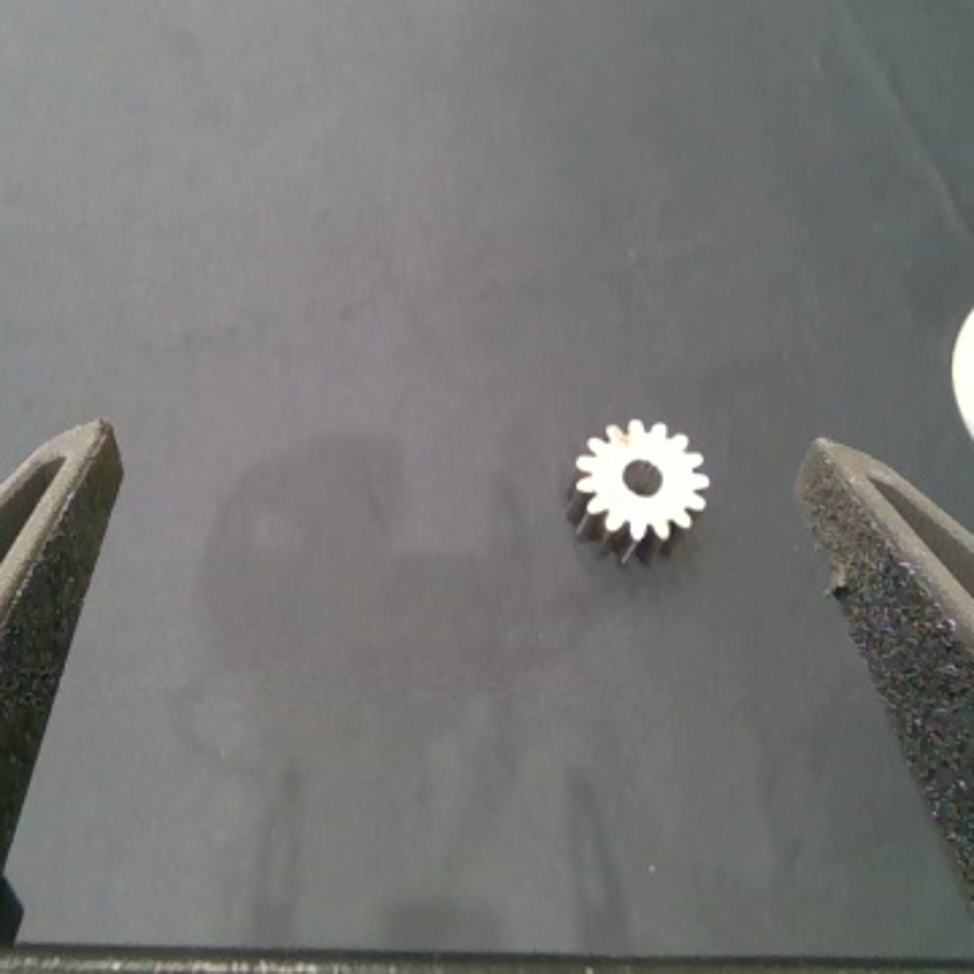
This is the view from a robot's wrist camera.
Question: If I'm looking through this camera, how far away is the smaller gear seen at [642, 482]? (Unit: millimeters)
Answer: Approximately 347 millimeters

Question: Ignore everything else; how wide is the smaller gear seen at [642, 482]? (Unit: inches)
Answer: Approximately 1.8 inches

